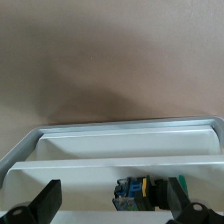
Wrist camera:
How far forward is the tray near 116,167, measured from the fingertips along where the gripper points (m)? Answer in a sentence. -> Along the gripper's pointing direction, the tray near 116,167 lies ahead of the fingertips by 0.030 meters.
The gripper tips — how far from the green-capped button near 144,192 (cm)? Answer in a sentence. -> The distance from the fingertips to the green-capped button near 144,192 is 3.5 centimeters.
